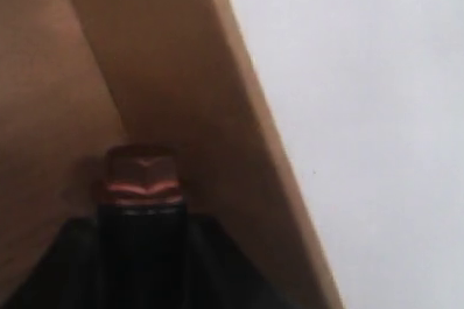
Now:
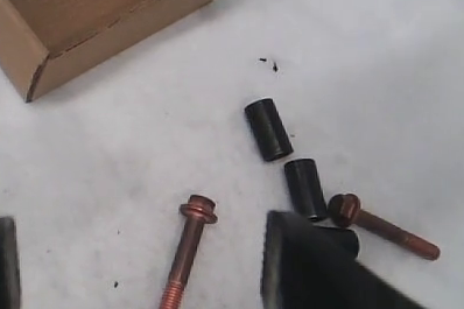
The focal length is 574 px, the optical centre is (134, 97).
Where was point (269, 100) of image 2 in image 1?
out of view
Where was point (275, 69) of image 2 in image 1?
out of view
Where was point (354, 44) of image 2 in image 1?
out of view
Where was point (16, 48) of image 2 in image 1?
out of view
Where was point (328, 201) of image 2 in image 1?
out of view
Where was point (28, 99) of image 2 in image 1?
out of view
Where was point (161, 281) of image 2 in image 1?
out of view
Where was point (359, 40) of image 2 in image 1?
out of view
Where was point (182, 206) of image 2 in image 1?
out of view
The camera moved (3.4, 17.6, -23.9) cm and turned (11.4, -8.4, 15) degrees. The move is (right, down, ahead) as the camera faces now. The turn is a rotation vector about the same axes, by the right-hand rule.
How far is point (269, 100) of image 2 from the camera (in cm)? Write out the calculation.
Same point in image 1: out of view, so can't triangulate
Depth by eye ≈ 33.8 cm
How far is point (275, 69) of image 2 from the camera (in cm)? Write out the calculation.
Same point in image 1: out of view, so can't triangulate
Depth by eye ≈ 36.7 cm
